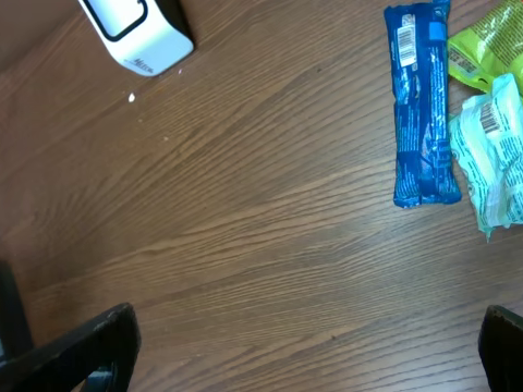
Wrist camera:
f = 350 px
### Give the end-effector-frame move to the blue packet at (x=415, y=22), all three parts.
0.097 metres to the right / 0.081 metres up / 0.286 metres forward.

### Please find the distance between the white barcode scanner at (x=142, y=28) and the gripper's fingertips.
0.421 metres.

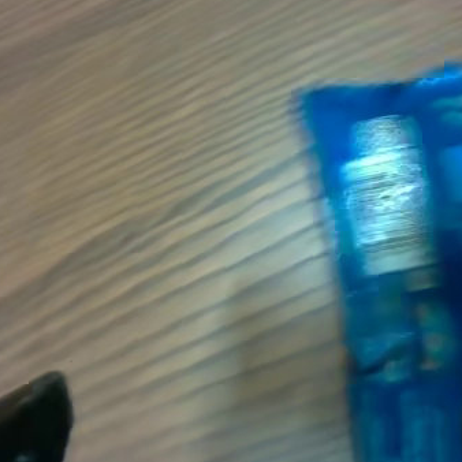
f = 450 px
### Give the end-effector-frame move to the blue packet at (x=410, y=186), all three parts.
0.043 metres to the right / 0.030 metres up / 0.053 metres forward.

